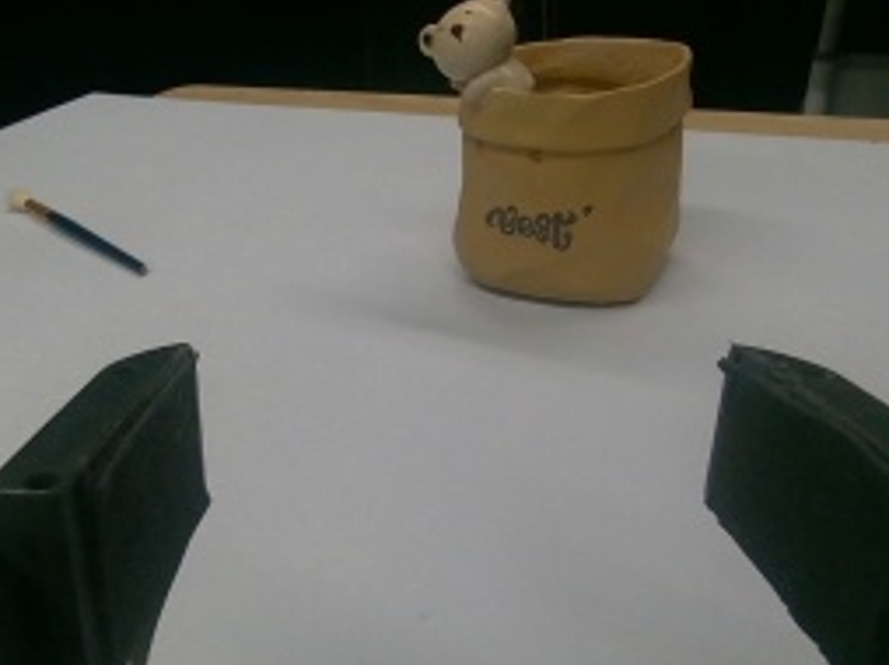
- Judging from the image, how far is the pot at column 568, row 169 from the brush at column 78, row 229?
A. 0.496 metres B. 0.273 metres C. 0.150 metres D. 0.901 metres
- B.
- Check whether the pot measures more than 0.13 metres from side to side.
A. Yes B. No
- B.
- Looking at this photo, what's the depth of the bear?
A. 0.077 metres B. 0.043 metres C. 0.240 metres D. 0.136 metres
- C.
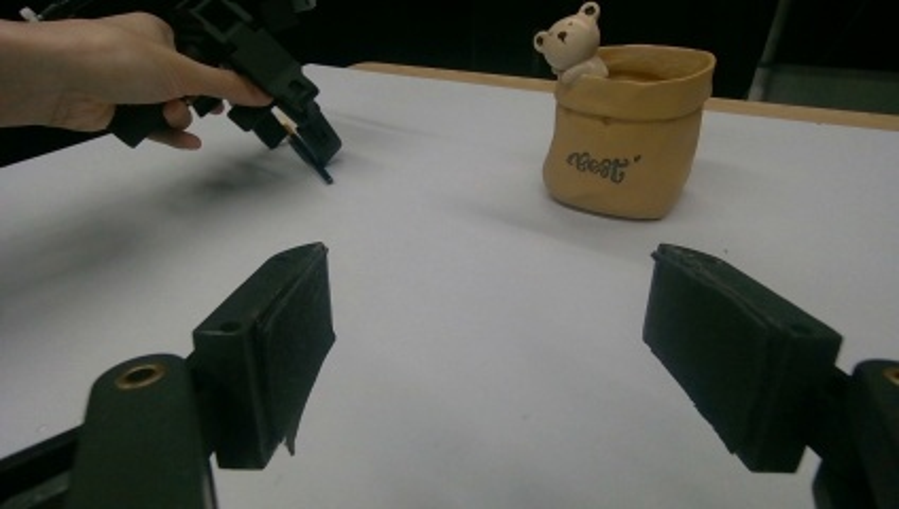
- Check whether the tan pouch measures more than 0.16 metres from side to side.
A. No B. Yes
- A.
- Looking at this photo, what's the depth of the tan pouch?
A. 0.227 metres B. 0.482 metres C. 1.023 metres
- A.
